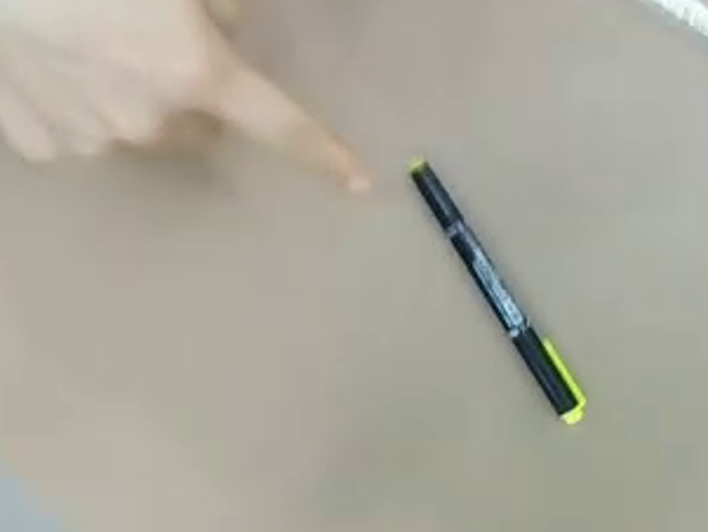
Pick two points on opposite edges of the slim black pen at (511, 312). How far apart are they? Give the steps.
Actual size ≈ 13.2 cm
Opposite edges: (418, 164), (580, 420)
Apparent size = √((580 − 418)² + (420 − 164)²) = 303 px
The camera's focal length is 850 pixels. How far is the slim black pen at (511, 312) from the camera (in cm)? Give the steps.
Depth = focal length × actual size ÷ apparent size = 850 × 13.2 ÷ 303 = 37.0 cm
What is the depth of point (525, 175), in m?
0.36
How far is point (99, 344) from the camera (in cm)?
39.0
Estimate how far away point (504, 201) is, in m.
0.36
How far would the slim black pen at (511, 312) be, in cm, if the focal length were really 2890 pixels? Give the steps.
Depth = focal length × actual size ÷ apparent size = 2890 × 13.2 ÷ 303 = 125.9 cm
